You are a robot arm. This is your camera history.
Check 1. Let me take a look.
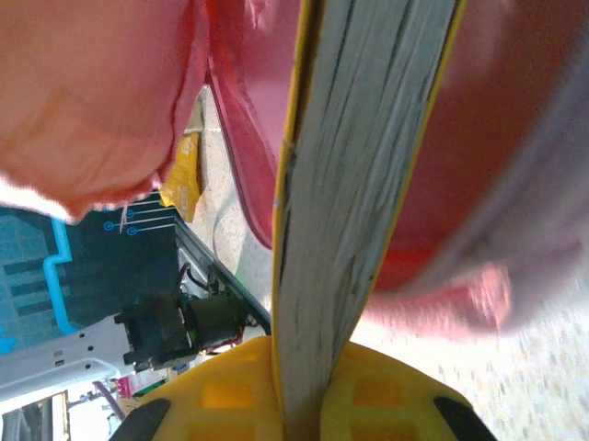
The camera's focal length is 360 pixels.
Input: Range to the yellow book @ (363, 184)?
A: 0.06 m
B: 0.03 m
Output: A
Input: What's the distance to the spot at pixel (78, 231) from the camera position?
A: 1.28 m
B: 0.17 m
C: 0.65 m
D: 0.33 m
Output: C
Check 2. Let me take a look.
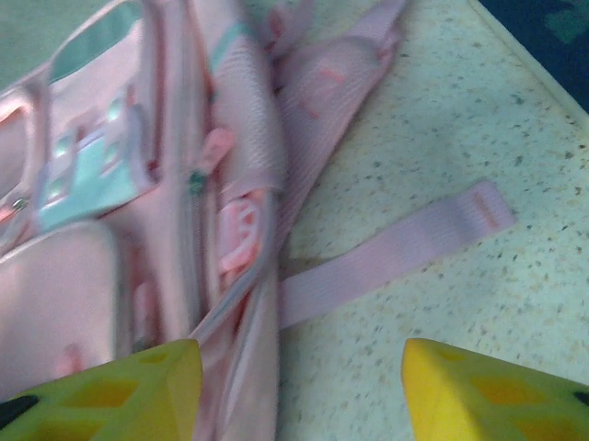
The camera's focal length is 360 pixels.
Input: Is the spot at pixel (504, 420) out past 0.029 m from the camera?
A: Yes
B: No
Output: A
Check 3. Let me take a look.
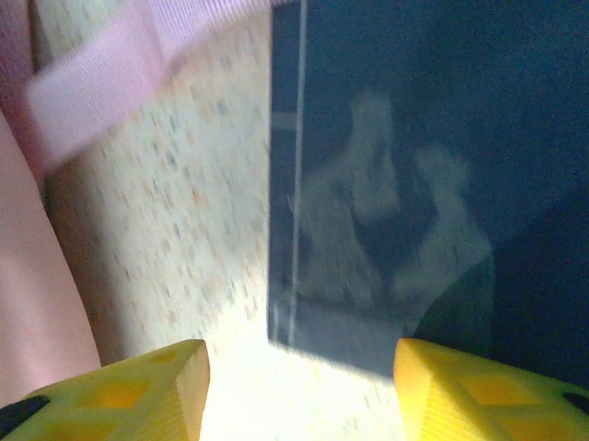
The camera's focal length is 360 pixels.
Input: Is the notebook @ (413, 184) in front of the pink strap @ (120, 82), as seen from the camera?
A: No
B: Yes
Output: B
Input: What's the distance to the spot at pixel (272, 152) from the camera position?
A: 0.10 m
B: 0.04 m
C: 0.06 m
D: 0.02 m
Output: A
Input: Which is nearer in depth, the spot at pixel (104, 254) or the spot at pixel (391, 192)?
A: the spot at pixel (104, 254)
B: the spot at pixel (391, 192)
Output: B
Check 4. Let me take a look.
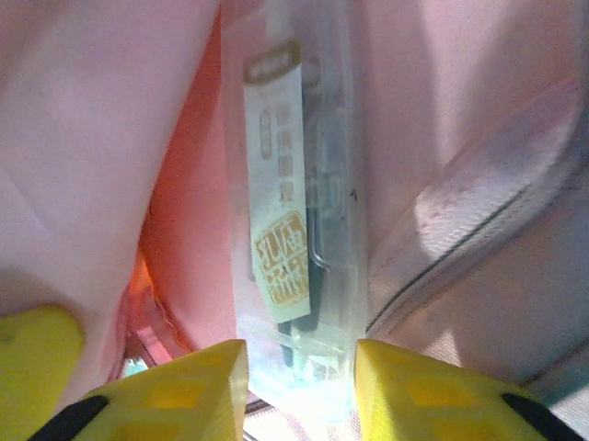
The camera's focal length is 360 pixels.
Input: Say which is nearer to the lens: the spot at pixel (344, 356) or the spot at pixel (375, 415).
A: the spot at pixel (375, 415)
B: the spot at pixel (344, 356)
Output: A
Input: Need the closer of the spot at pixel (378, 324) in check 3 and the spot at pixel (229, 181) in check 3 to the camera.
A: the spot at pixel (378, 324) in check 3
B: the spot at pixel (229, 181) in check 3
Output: A
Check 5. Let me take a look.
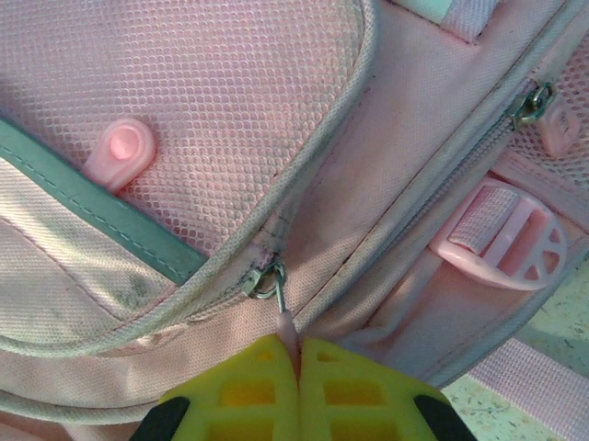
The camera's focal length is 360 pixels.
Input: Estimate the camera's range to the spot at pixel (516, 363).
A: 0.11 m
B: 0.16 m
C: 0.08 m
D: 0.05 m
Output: B
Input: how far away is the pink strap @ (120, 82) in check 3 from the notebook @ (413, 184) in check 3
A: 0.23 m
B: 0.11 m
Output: B
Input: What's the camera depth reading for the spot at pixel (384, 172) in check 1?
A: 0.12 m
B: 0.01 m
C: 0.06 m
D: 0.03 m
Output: C
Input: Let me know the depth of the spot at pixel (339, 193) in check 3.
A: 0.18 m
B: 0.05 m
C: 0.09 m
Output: C
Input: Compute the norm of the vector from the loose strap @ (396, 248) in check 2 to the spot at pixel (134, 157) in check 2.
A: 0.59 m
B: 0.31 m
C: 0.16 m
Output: C
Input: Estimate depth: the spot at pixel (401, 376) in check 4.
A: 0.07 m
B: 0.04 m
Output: A
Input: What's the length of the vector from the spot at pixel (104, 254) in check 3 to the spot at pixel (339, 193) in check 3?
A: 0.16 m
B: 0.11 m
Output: B
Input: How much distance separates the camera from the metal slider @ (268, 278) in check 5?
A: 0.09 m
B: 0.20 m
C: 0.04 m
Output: A
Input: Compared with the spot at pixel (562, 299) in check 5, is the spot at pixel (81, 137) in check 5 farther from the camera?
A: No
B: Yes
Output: A
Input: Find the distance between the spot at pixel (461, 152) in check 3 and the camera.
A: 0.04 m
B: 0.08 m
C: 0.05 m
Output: B
